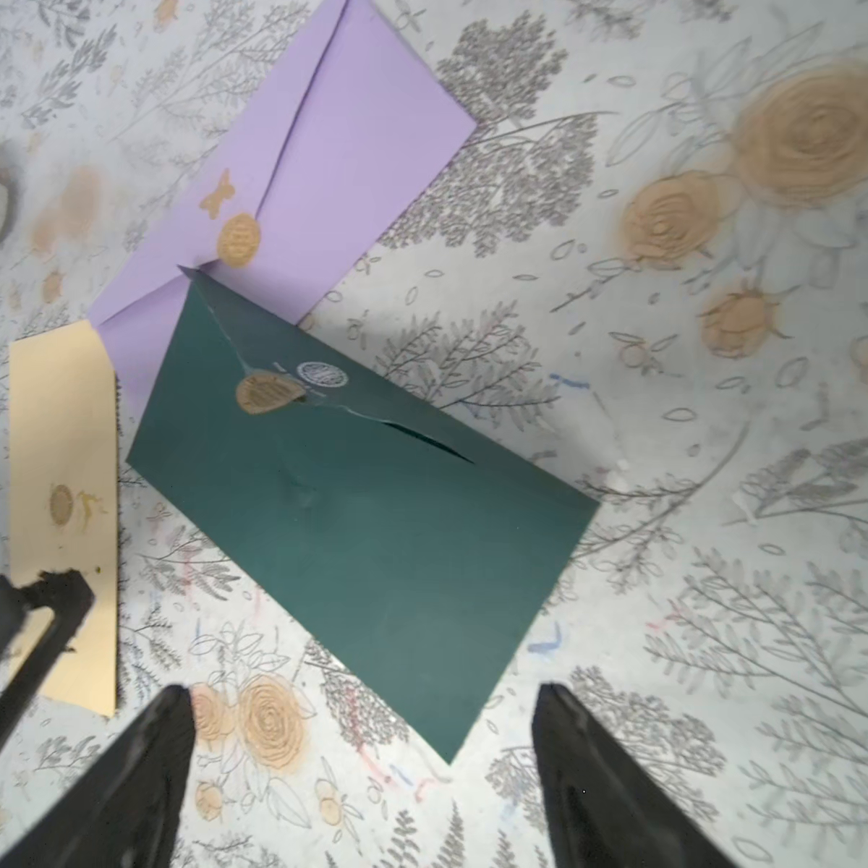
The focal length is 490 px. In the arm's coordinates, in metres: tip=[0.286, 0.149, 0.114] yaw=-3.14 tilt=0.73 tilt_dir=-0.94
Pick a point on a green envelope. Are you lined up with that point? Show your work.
Green envelope: at (352, 526)
Going straight down, the gripper lands at: (489, 607)
Offset right in the picture ≈ -0.058 m
Offset up in the picture ≈ 0.025 m
Picture right, in the arm's axes = (cos(yaw), sin(yaw)) = (cos(-3.14), sin(-3.14)) = (-1.000, -0.002)
Picture up, in the arm's axes = (-sin(yaw), cos(yaw)) = (0.002, -1.000)
Move = offset right × picture right + offset up × picture up = -0.058 × (-1.000, -0.002) + 0.025 × (0.002, -1.000) = (0.058, -0.025) m
Target = tip + move = (0.286, 0.149) + (0.058, -0.025) = (0.344, 0.124) m
Length of the move = √(0.058² + (-0.025)²) = 0.063 m
Lined up (within 0.02 m)? 0.063 ≥ 0.02, so no
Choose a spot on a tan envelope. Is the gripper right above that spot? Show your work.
Tan envelope: at (63, 465)
Going straight down, the gripper lands at: (489, 607)
Offset right in the picture ≈ -0.268 m
Offset up in the picture ≈ 0.052 m
Picture right, in the arm's axes = (cos(yaw), sin(yaw)) = (cos(-3.14), sin(-3.14)) = (-1.000, -0.002)
Picture up, in the arm's axes = (-sin(yaw), cos(yaw)) = (0.002, -1.000)
Move = offset right × picture right + offset up × picture up = -0.268 × (-1.000, -0.002) + 0.052 × (0.002, -1.000) = (0.268, -0.051) m
Target = tip + move = (0.286, 0.149) + (0.268, -0.051) = (0.554, 0.098) m
Length of the move = √(0.268² + (-0.051)²) = 0.273 m
Lined up (within 0.02 m)? 0.273 ≥ 0.02, so no
